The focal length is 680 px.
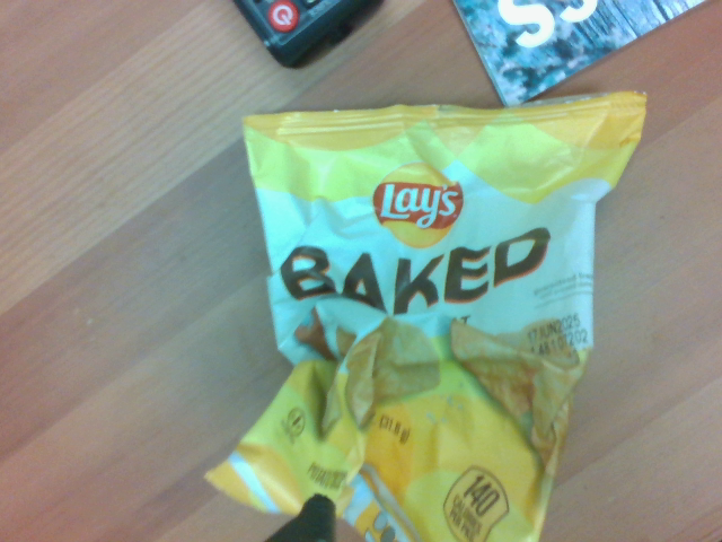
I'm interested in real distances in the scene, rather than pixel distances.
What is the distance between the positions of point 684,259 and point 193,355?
17.6 cm

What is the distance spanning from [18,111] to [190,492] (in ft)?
0.483

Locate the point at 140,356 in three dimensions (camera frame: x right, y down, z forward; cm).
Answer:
(-7.9, 3.3, 24.5)

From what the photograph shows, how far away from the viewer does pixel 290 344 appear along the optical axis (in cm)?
22.0

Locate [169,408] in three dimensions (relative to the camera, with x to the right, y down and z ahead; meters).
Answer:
(-0.070, 0.052, 0.249)

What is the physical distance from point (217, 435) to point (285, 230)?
0.285 feet

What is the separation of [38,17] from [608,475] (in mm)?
255

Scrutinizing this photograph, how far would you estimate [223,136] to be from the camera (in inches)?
9.13

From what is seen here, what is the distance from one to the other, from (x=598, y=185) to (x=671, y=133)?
1.57 inches

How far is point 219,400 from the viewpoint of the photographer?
0.817 feet

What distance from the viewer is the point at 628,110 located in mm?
211

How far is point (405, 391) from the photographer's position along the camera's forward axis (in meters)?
0.205

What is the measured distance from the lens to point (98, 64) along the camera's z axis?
0.230 m

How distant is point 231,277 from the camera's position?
241mm

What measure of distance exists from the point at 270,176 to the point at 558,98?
3.77 inches

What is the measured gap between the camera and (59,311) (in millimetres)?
242

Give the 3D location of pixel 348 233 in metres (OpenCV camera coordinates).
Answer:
(-0.005, -0.010, 0.214)

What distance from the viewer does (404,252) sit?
0.705 ft
